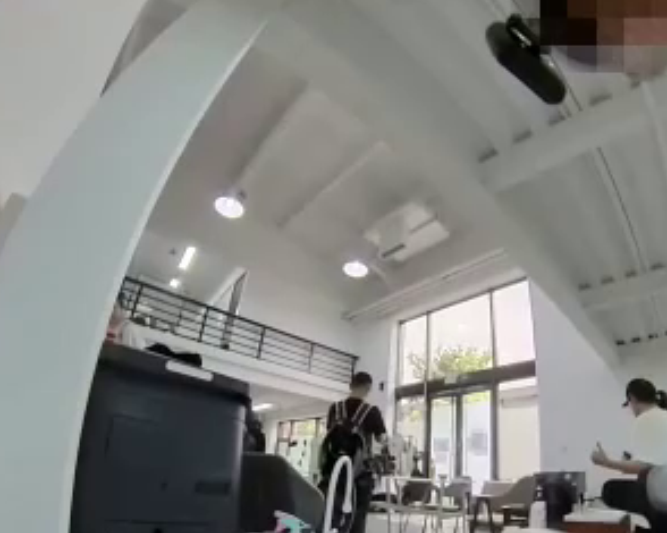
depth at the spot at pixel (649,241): 2.11 meters
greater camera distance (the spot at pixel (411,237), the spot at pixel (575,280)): the spot at pixel (411,237)
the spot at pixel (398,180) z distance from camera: 5.56 meters
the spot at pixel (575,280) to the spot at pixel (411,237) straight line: 3.54 meters
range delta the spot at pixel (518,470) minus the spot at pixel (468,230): -1.89 meters
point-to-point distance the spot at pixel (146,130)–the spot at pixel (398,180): 5.14 meters
